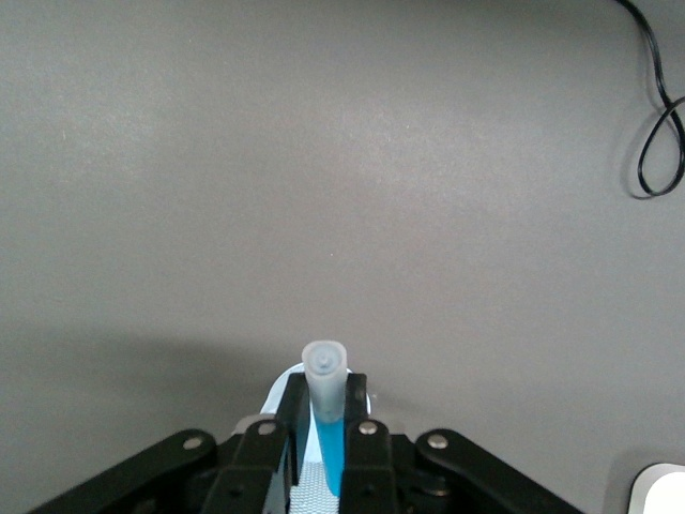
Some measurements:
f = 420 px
Query: Which is further off, pixel (303, 282) or the marker at (332, 439)?
Result: Pixel (303, 282)
Query: Can you tell how far pixel (508, 258) is from the camera? No need to be exact.
Result: 333 mm
Query: what is distance of pixel (127, 62) to the camera
No need to be exact.
Result: 309 mm
Query: Work out how far pixel (43, 56) is from the camera's viewpoint. No need to be exact.
Result: 305 mm
Query: Distance from camera to pixel (652, 132): does it exceed 460 mm? Return a boolean.
Result: False
